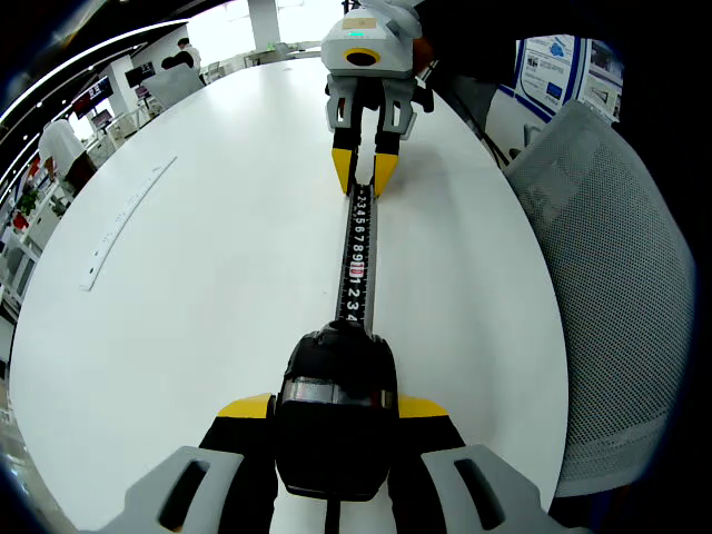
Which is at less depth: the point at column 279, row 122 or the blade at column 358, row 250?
blade at column 358, row 250
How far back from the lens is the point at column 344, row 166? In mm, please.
215
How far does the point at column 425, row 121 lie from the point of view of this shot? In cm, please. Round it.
33
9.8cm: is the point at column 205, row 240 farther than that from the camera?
Yes
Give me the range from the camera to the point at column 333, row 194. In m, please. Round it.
0.23
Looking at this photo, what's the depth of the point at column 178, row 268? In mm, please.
197
